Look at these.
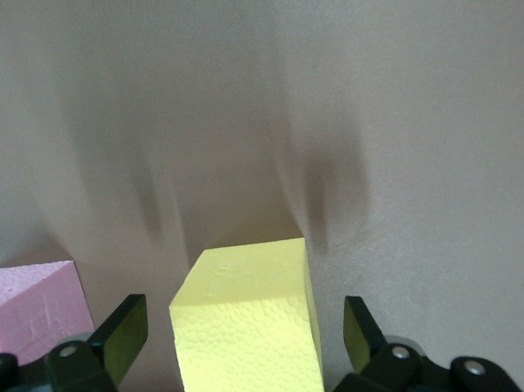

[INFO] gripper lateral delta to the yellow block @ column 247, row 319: 0.003 m to the right.
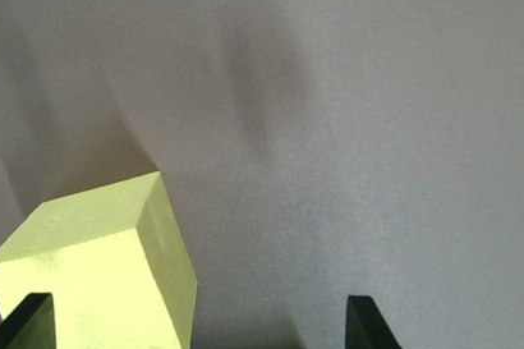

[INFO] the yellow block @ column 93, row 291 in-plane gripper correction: 0.038 m to the left; 0.007 m up.
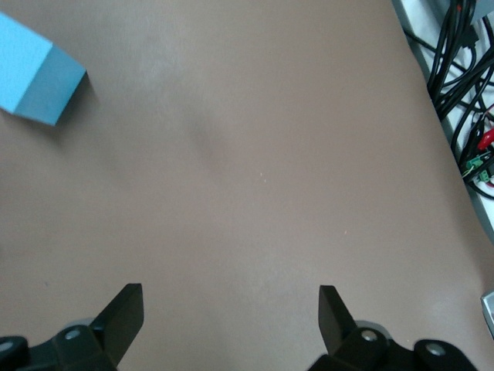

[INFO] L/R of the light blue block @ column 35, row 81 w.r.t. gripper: Left.
